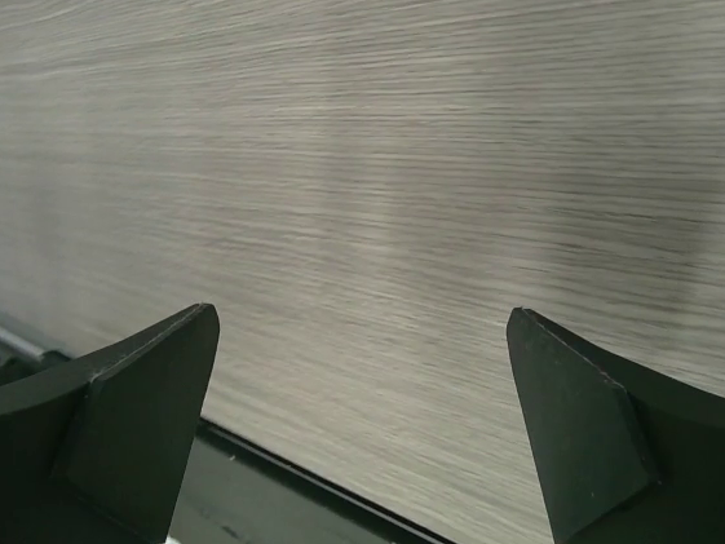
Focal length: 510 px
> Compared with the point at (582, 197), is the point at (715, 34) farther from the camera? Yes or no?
No
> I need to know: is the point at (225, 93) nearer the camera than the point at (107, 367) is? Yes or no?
No
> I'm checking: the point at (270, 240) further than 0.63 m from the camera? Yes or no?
No
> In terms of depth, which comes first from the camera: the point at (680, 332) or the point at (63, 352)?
point at (680, 332)
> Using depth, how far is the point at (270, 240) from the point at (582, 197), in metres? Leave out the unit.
0.156
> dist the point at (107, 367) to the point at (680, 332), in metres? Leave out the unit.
0.168
